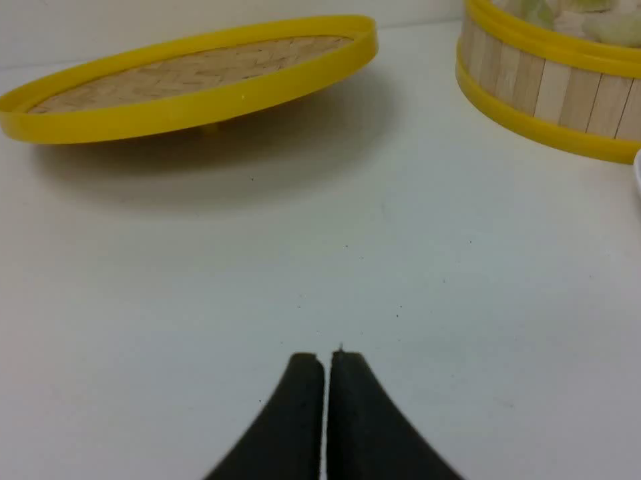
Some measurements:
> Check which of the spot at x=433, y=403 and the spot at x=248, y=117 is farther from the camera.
The spot at x=248, y=117
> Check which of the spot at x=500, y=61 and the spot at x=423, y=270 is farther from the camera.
The spot at x=500, y=61
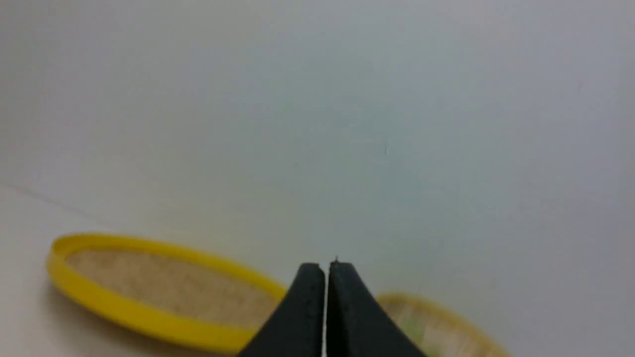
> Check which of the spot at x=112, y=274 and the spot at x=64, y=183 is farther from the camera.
The spot at x=64, y=183
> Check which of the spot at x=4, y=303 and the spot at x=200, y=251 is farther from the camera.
The spot at x=200, y=251
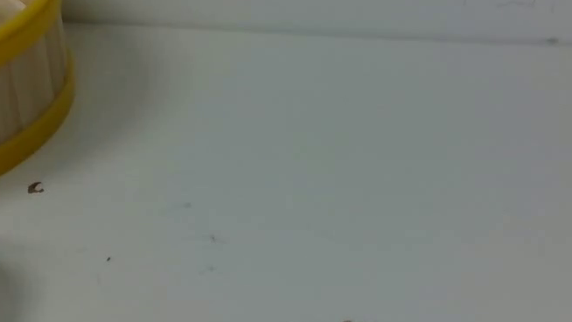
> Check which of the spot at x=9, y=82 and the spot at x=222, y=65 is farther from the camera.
The spot at x=222, y=65
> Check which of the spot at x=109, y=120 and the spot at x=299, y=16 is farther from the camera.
The spot at x=299, y=16
